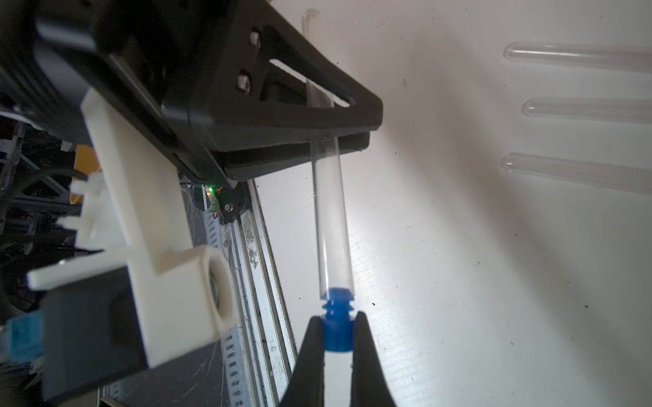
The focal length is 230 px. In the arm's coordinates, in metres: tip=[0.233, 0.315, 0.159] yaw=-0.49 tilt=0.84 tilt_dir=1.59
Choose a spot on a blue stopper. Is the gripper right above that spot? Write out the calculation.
Blue stopper: pixel (336, 320)
Where the gripper would land: (405, 290)
Gap right in the picture ≈ 0.005 m, ignoring height (the point only appears left of the landing spot because of the viewpoint)
Gap up in the picture ≈ 0.006 m, ignoring height (the point only appears below the landing spot because of the viewpoint)
Picture right, in the arm's axes = (cos(yaw), sin(yaw)) = (cos(-0.49), sin(-0.49)) = (0.882, -0.471)
Picture up, in the arm's axes = (-sin(yaw), cos(yaw)) = (0.471, 0.882)
Move = gap right × picture right + gap up × picture up = 0.005 × (0.882, -0.471) + 0.006 × (0.471, 0.882) = (0.007, 0.003) m
New position = tip + move = (0.233, 0.315) + (0.007, 0.003) = (0.240, 0.318) m
Distance to move = √(0.007² + 0.003²) = 0.008 m
Lined up (within 0.02 m)? 0.008 < 0.02, so yes
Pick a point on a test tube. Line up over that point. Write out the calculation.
Test tube: pixel (327, 161)
Where the gripper would land: (405, 290)
Gap right in the picture ≈ -0.002 m
Gap up in the picture ≈ 0.069 m
Picture right, in the arm's axes = (cos(yaw), sin(yaw)) = (cos(-0.49), sin(-0.49)) = (0.882, -0.471)
Picture up, in the arm's axes = (-sin(yaw), cos(yaw)) = (0.471, 0.882)
Move = gap right × picture right + gap up × picture up = -0.002 × (0.882, -0.471) + 0.069 × (0.471, 0.882) = (0.031, 0.062) m
New position = tip + move = (0.233, 0.315) + (0.031, 0.062) = (0.264, 0.377) m
Distance to move = √(0.031² + 0.062²) = 0.069 m
Lined up already (within 0.02 m)? 0.069 ≥ 0.02, so no
